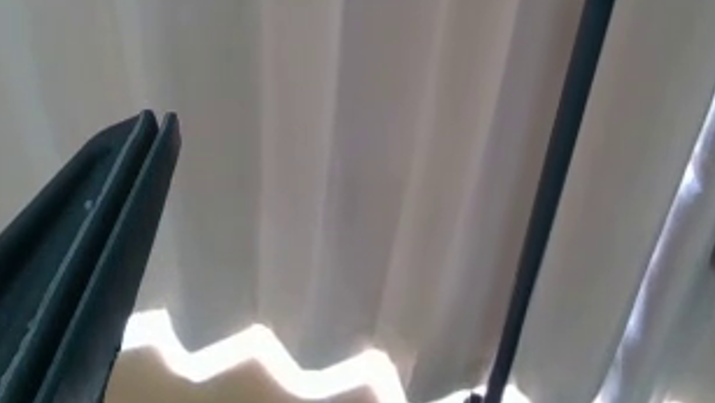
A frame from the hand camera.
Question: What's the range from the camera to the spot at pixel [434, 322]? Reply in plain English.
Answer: About 1082mm.

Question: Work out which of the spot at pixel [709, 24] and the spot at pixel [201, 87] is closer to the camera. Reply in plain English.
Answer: The spot at pixel [709, 24] is closer to the camera.

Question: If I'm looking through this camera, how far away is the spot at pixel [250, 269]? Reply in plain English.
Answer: Close to 1128mm.

